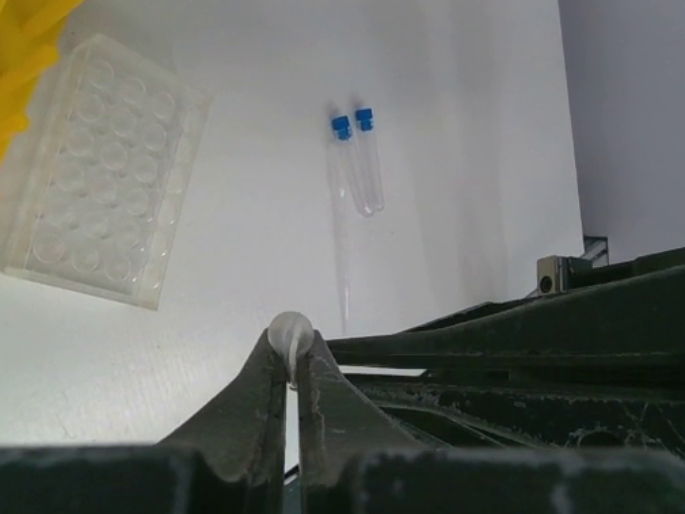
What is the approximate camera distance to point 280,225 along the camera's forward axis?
426 millimetres

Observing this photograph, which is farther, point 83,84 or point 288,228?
point 288,228

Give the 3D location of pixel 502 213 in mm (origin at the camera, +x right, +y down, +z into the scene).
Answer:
(172, -47, 649)

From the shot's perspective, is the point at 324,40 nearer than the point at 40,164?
No

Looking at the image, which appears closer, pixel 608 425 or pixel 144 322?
pixel 608 425

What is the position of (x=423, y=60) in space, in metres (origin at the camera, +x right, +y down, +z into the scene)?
(0.073, -0.179, 0.542)

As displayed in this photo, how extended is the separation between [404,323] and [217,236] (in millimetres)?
216

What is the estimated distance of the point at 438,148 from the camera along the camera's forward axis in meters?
0.56

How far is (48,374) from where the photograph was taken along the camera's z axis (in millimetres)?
310

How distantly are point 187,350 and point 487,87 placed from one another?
1.391 ft

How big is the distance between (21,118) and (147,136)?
7.7 cm

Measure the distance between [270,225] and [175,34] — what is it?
0.464 feet

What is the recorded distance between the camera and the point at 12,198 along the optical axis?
0.29 metres

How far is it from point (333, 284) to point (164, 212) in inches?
6.20

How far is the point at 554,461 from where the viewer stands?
34 mm

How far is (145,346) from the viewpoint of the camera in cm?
35.2

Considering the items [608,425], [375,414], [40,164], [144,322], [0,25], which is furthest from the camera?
[144,322]

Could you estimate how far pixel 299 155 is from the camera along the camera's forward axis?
43.7cm

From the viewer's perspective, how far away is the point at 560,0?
77.5 cm

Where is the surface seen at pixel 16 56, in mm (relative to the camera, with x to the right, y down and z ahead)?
(-166, -102, 284)

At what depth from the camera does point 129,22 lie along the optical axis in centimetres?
33.9

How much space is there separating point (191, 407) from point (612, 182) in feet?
2.18

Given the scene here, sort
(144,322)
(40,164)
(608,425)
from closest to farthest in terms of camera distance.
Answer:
(608,425) < (40,164) < (144,322)
